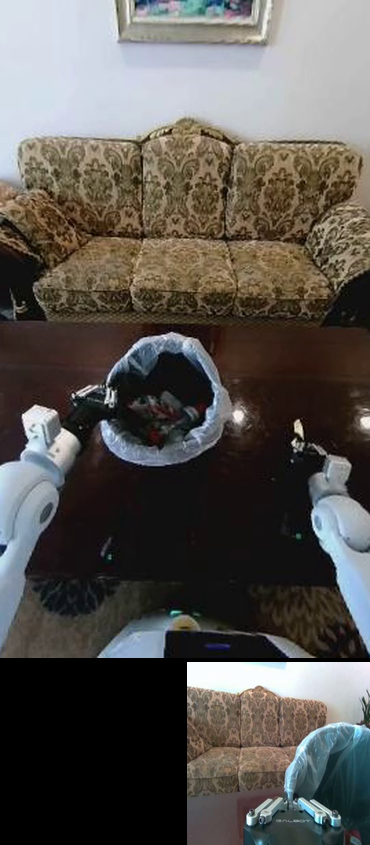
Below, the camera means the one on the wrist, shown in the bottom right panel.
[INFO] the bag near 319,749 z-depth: 0.9ft
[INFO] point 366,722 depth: 7.2ft
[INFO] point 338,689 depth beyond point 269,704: 1.7ft
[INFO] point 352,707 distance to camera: 7.8ft
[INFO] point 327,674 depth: 6.9ft
